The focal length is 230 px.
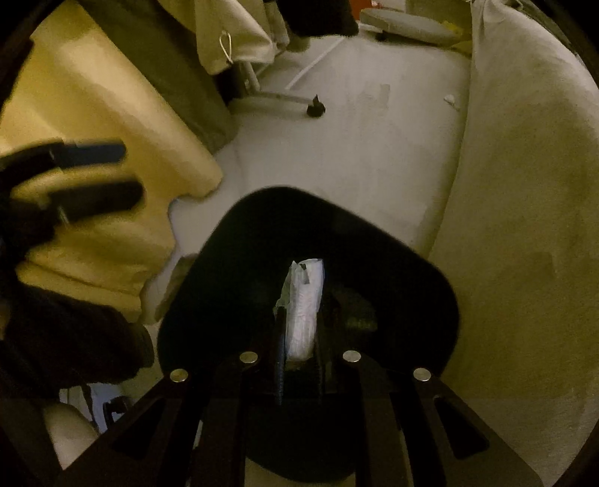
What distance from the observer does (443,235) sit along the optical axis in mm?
294

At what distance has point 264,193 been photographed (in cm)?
18.7

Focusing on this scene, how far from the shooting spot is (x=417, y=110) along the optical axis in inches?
19.79

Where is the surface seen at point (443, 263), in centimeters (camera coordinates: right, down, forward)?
(17.7, 1.4, 24.1)

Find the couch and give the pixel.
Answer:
[524,187]

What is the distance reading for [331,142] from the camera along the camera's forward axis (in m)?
0.518

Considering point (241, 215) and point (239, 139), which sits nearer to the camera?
point (241, 215)

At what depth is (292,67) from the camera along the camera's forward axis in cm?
60.7

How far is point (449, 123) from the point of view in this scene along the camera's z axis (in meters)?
0.472

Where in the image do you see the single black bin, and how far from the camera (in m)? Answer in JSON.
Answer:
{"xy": [240, 240], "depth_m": 0.211}

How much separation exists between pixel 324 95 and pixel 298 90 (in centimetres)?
8.8

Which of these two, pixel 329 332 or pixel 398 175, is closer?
pixel 329 332

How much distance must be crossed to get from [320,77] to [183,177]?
0.539m

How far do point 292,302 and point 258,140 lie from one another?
1.877 ft

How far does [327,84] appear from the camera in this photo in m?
0.583

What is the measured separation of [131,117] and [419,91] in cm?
77.3

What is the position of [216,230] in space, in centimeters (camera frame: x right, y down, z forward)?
(-6.9, -1.8, 18.6)

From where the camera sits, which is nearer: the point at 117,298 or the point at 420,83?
the point at 117,298

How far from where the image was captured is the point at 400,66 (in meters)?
0.566
